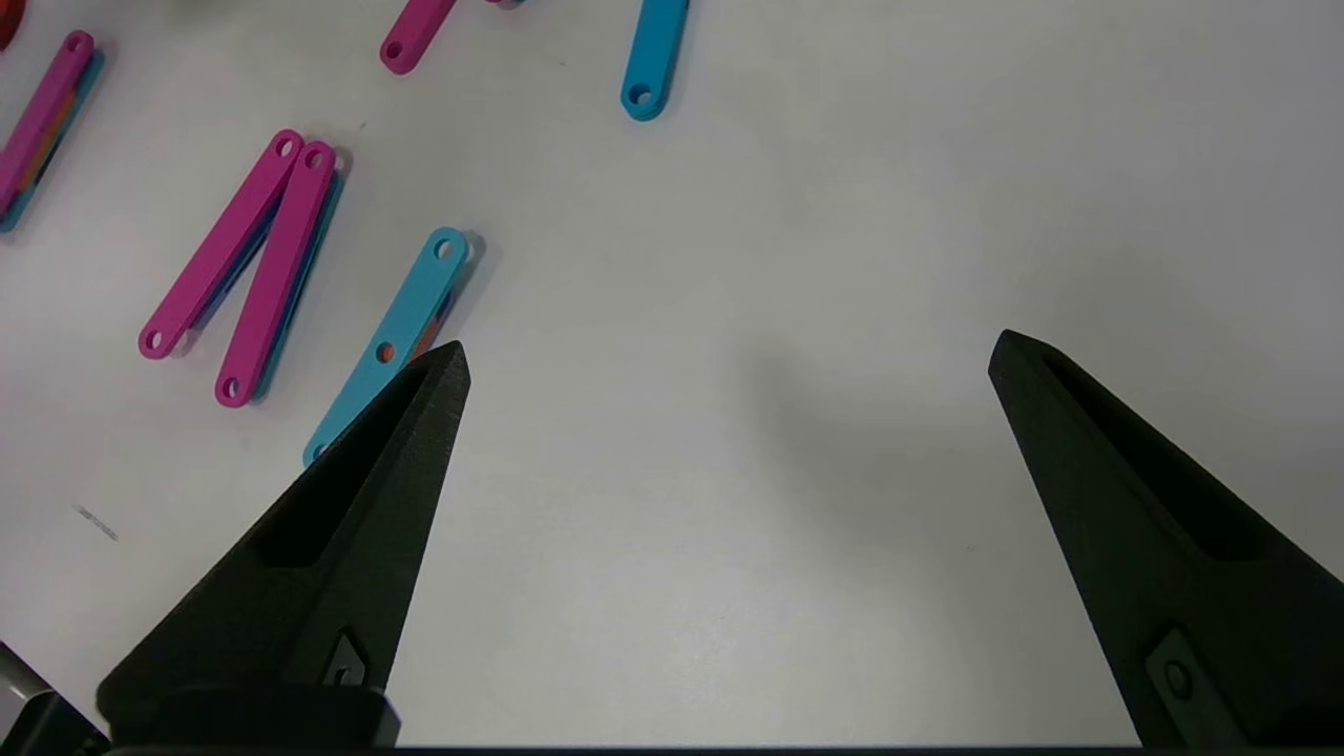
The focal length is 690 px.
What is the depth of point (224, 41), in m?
0.365
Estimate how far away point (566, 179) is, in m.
0.290
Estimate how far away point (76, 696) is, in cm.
31.3
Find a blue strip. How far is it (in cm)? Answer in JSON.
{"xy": [422, 297], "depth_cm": 28.5}
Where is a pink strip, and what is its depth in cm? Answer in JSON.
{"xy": [306, 195], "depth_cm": 31.2}
